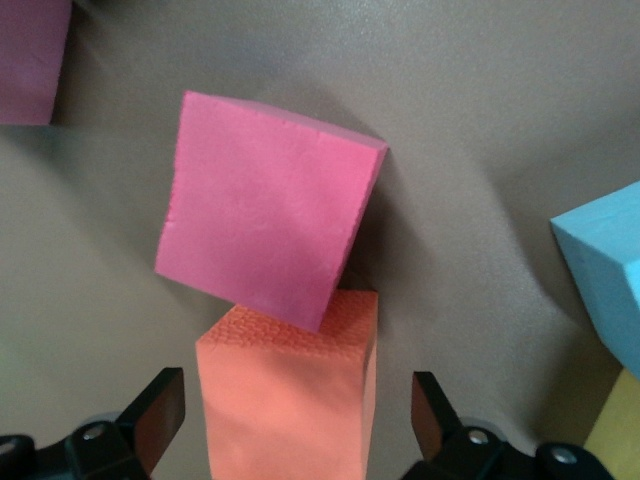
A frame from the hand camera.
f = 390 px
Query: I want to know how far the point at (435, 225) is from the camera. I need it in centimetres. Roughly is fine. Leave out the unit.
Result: 16
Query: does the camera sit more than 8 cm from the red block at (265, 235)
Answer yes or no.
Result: Yes.
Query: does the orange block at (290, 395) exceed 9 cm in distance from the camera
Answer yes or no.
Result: Yes.
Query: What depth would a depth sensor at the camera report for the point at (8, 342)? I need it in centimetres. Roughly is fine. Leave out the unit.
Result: 24
